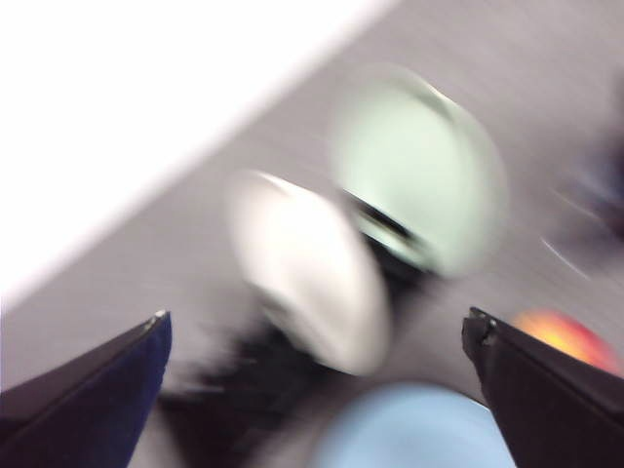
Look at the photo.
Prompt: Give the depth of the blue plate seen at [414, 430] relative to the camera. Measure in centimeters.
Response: Around 41.8cm.

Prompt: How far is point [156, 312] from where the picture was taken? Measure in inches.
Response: Around 24.4in.

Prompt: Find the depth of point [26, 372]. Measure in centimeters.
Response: Around 62.5cm.

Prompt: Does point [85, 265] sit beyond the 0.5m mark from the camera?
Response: Yes.

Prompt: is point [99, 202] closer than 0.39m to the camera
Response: No.

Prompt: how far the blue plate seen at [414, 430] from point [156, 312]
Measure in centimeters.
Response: Around 38.2cm.

